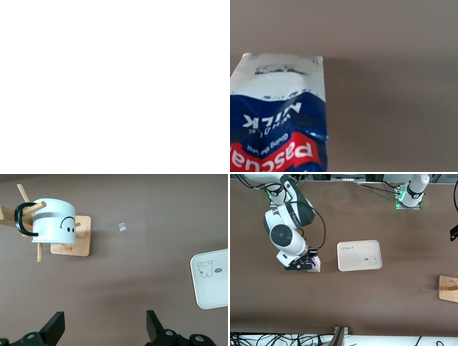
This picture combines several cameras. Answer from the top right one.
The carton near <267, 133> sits 5.3 inches from the camera.
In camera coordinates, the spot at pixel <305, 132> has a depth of 5.0 inches.
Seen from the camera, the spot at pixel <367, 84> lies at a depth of 15.4 inches.
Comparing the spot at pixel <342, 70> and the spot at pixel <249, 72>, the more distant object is the spot at pixel <342, 70>.
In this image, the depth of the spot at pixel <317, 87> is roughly 6.8 inches.
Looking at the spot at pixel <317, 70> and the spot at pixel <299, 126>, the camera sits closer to the spot at pixel <299, 126>.
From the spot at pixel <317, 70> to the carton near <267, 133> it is 3.7 inches.
